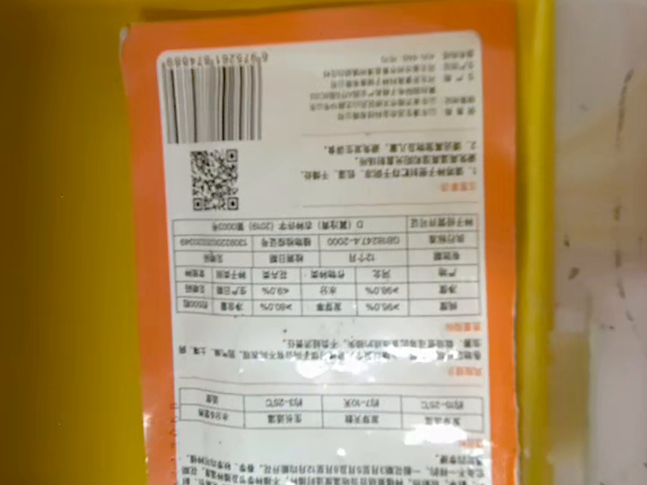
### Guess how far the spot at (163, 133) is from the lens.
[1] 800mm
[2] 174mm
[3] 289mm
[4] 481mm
2

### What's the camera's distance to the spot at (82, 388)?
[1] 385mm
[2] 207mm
2

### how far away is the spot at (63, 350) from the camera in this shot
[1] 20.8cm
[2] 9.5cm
1

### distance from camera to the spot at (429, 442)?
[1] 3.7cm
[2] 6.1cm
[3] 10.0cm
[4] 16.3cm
4

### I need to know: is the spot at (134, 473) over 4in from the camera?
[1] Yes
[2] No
1

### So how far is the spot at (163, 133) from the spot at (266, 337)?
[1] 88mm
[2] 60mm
2

